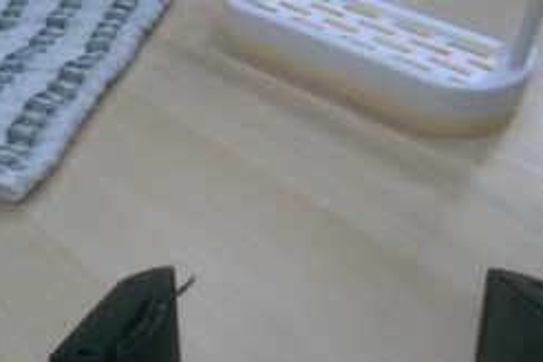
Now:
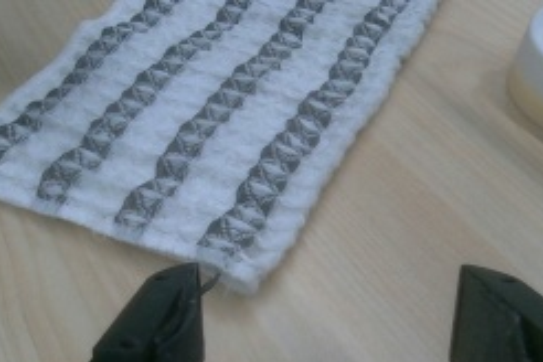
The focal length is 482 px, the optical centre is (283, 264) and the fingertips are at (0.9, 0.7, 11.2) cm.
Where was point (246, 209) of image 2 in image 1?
[16, 146]
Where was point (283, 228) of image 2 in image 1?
[45, 152]
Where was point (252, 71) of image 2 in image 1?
[20, 56]
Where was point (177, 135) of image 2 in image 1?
out of view
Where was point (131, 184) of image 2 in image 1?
out of view
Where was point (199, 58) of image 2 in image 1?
out of view
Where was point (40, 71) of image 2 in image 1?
out of view
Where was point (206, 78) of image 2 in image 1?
out of view
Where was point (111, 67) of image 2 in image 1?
out of view
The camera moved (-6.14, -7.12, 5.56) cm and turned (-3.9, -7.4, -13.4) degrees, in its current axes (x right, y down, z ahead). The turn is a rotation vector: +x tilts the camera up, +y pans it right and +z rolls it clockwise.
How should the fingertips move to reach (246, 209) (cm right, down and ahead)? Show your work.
Same point in image 1: (16, 146)
Lens distortion: small
Without the rotation = (16, 146) rotated by (3.9, 7.4, 13.4) degrees = (123, 68)
Disparity in y = 68 - 209 = -141 px
Pixels from centre = 68 - 264 = -196 px
Depth = (focal length · move down - pixels from centre · move ahead) / disparity = (482 · (-7.12) - (-196) · 5.56) / (-141) = (-3431.84 - (-1089.76)) / (-141) = -2342.08 / (-141) = 16.6 cm
Right of the camera = (x - centre x) · depth / focal length = (246 - 283) · 16.6 / 482 = -1.3 cm
Down from the camera = (y - centre y) · depth / focal length = (209 - 264) · 16.6 / 482 = -1.9 cm
Offset = (right, down, depth) - fingertips = (-1.3, -1.9, 16.6) - (0.9, 0.7, 11.2) = (-2.2, -2.6, 5.4) cm
Between the fingers? no
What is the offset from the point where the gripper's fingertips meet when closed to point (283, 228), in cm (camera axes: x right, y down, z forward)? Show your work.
Same point in image 1: (45, 152)
Lens distortion: small
Without the rotation = (45, 152) rotated by (3.9, 7.4, 13.4) degrees = (148, 80)
Disparity in y = 80 - 228 = -148 px
Pixels from centre = 80 - 264 = -184 px
Depth = (focal length · move down - pixels from centre · move ahead) / disparity = (482 · (-7.12) - (-184) · 5.56) / (-148) = (-3431.84 - (-1023.04)) / (-148) = -2408.8 / (-148) = 16.3 cm
Right of the camera = (x - centre x) · depth / focal length = (283 - 283) · 16.3 / 482 = 0.0 cm
Down from the camera = (y - centre y) · depth / focal length = (228 - 264) · 16.3 / 482 = -1.2 cm
Offset = (right, down, depth) - fingertips = (0.0, -1.2, 16.3) - (0.9, 0.7, 11.2) = (-0.9, -1.9, 5.1) cm
Between the fingers? no
